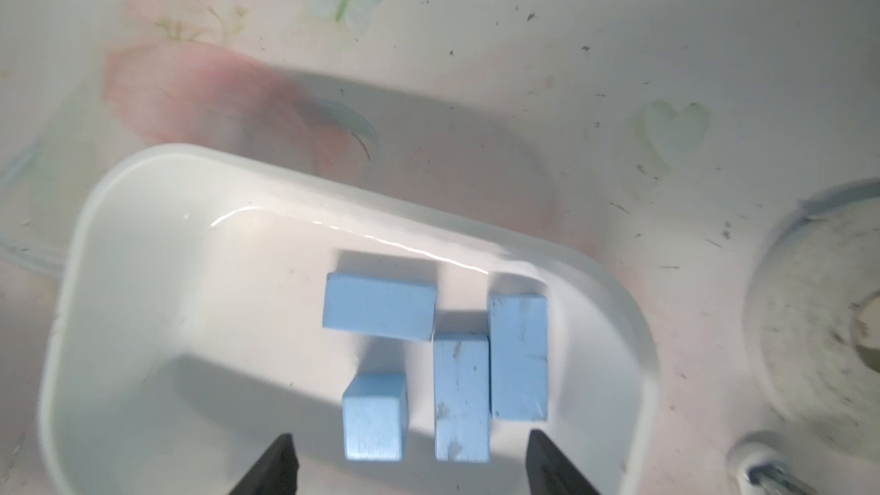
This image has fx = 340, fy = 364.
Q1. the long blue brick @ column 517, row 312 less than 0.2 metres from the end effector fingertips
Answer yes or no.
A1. Yes

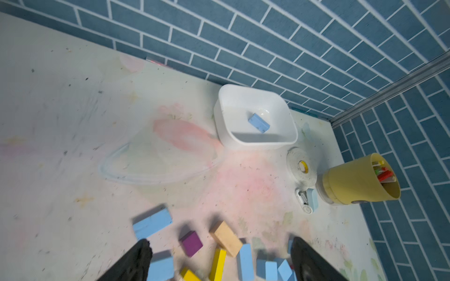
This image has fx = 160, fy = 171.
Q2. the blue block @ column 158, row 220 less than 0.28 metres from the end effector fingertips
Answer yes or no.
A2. Yes

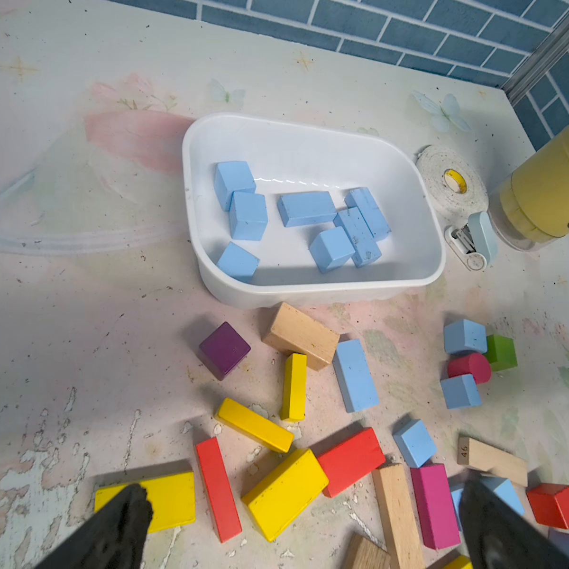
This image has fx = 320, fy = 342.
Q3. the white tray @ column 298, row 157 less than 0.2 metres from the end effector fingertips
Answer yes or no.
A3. No

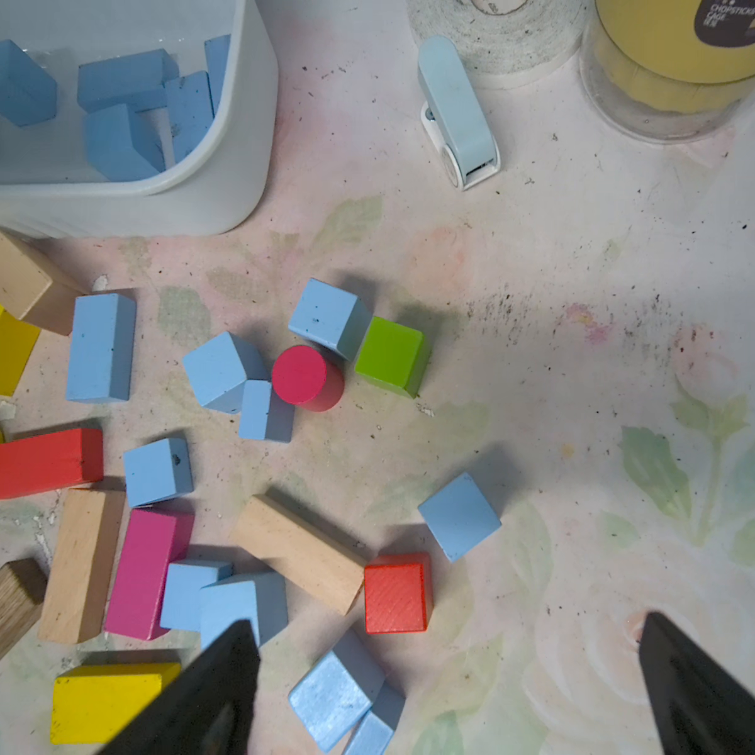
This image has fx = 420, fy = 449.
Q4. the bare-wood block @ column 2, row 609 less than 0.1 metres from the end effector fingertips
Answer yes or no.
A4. No

